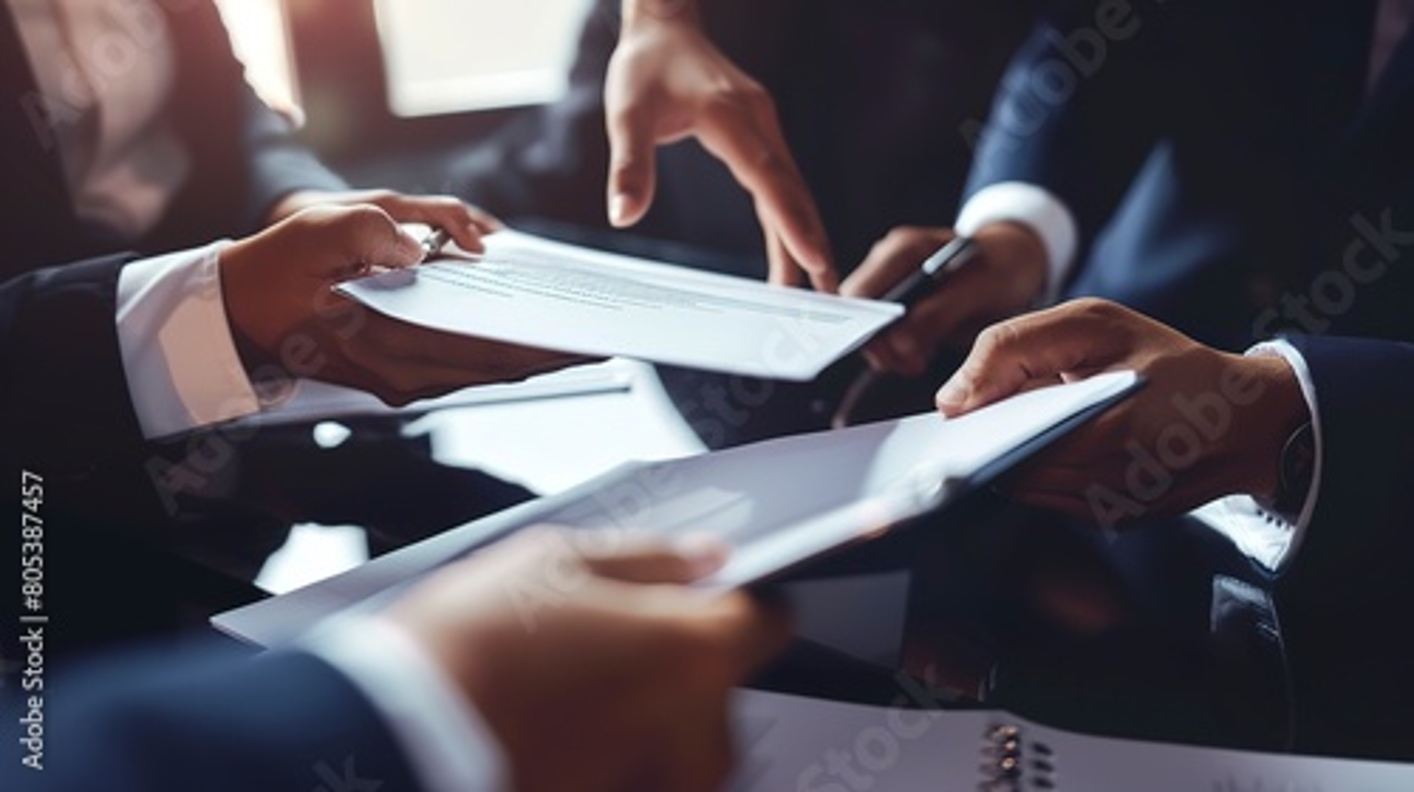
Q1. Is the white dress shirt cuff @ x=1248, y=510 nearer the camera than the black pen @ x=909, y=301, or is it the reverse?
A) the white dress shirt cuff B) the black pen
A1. A

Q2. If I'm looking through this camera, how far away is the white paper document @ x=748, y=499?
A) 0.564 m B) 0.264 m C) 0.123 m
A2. A

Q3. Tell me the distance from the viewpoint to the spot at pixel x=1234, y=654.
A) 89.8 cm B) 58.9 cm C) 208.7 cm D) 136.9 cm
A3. B

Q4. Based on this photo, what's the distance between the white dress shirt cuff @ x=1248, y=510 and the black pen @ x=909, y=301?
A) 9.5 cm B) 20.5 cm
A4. B

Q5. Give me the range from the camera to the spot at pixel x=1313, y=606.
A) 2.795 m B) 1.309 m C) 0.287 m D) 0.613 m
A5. D

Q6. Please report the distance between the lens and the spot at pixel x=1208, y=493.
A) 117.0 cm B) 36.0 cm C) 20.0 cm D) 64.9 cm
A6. D

